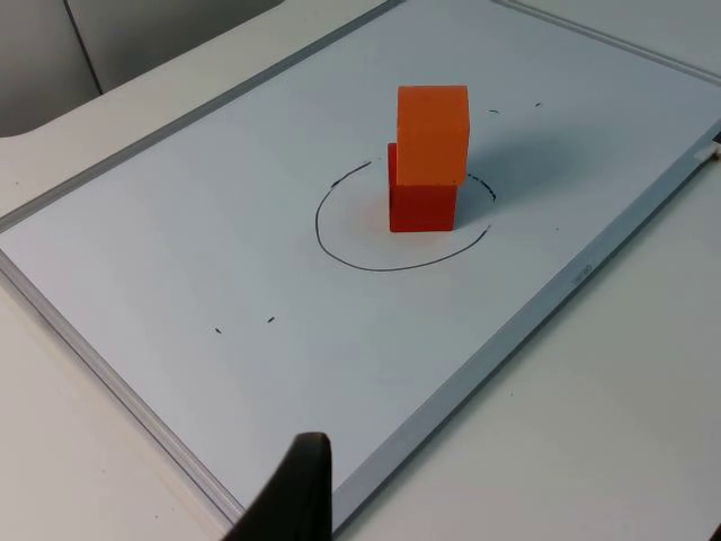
Operator: Find the distance between point (67, 25) and the camera. Answer in mm.
Robot: The image puts point (67, 25) at a depth of 710 millimetres.
Operator: how far point (60, 154) from point (197, 315)
Answer in mm.
Robot: The straight-line distance between point (60, 154) and point (197, 315) is 262 millimetres.
Operator: Compute the depth of point (523, 391) in camera coordinates. Answer in mm.
Robot: The distance between the lens and point (523, 391) is 444 millimetres.
Operator: 950 millimetres — is point (642, 118) closer than that to the camera?
Robot: yes
Operator: Compute the depth of point (60, 154) in camera coordinates. Answer in mm.
Robot: Along the camera's viewing axis, point (60, 154) is 644 millimetres out.
Operator: What distance separates point (588, 508) from the camera? Answer in mm.
Robot: The camera depth at point (588, 508) is 392 millimetres.
